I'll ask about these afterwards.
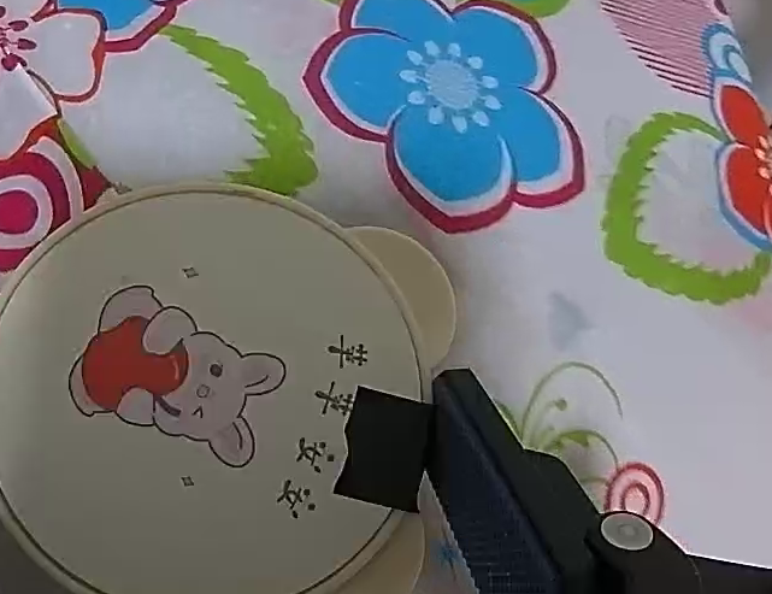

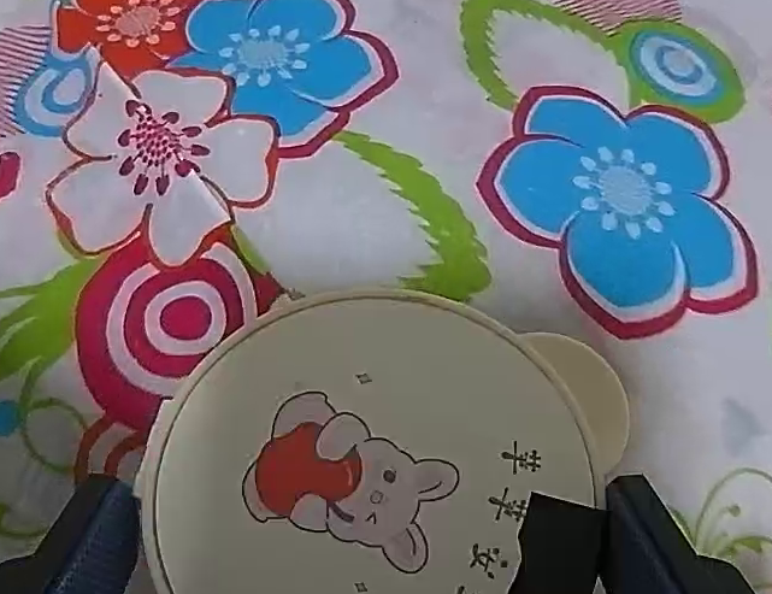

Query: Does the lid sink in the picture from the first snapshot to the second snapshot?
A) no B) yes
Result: B)
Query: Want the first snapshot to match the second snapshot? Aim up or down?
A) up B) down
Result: A)
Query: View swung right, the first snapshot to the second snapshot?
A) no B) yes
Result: A)
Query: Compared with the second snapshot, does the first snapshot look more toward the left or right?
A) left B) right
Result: B)
